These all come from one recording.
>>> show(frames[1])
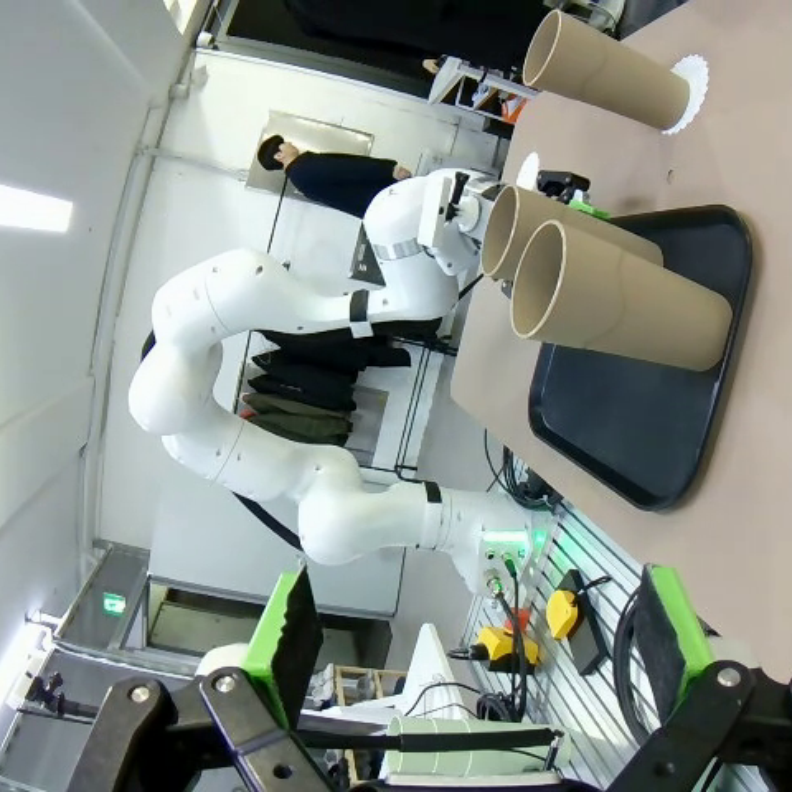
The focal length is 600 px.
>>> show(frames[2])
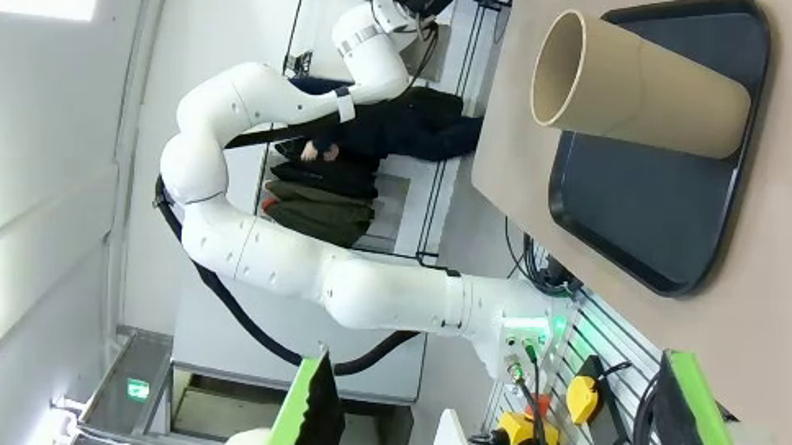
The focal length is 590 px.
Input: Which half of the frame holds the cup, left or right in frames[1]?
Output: right
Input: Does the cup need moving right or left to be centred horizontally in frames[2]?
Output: left
